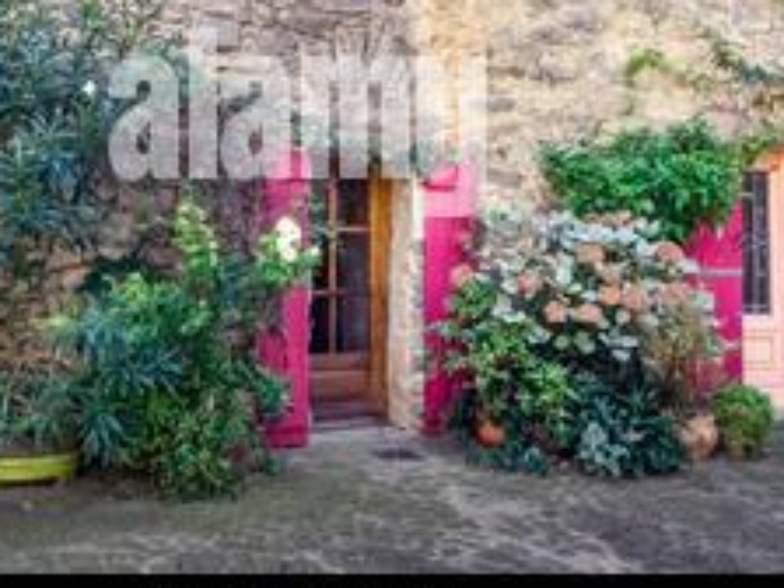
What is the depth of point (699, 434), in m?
5.805
